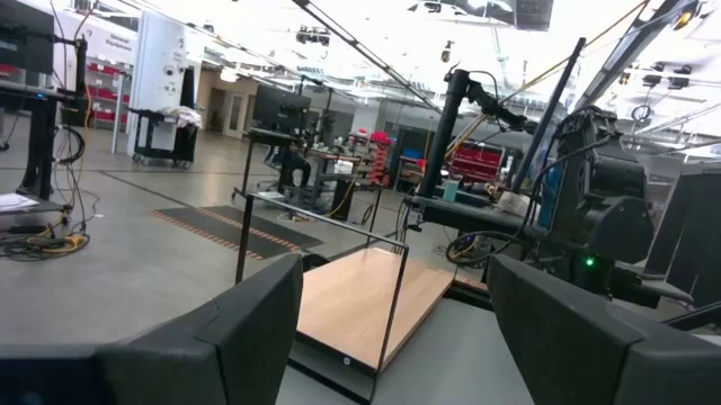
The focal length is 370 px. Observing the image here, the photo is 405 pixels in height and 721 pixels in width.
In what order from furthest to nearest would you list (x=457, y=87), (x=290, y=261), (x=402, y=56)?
(x=402, y=56)
(x=457, y=87)
(x=290, y=261)

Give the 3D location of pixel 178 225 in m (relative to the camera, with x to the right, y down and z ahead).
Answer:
(-1.369, 0.144, 2.687)

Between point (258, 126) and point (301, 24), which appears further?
point (301, 24)

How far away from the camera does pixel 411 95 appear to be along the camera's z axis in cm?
441.4

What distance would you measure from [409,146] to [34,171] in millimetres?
3301

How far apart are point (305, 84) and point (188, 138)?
60.96 inches

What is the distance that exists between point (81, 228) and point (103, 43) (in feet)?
8.225

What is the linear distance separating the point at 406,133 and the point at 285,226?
1.937 metres

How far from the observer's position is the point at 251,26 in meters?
4.500

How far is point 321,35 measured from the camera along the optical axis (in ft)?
14.620

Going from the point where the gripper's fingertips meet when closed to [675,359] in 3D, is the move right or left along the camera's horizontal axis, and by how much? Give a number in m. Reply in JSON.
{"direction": "right", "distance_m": 0.034}

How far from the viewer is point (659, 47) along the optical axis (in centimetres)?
354.6

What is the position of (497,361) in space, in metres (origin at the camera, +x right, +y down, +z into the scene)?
(0.218, 0.254, 0.590)

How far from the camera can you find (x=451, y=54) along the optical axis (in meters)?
4.286

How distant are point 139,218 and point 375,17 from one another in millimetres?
3341

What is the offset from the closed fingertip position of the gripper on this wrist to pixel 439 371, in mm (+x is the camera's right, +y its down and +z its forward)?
(102, 224, 423)

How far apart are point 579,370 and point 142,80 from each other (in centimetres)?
465.7

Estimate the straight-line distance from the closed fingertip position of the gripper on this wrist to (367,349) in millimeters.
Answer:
393

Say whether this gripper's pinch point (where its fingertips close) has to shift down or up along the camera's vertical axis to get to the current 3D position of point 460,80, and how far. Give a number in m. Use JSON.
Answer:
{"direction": "up", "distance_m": 0.414}

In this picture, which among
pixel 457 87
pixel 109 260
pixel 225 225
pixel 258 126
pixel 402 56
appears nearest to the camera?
pixel 457 87

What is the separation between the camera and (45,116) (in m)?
2.232

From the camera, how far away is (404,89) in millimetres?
4414

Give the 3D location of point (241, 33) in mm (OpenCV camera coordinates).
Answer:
(-1523, -2162, 4527)

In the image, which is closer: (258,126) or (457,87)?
(457,87)

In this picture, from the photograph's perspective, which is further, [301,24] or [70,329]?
[301,24]

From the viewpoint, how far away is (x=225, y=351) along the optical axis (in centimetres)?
6.0

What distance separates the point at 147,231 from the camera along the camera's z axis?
249.2cm
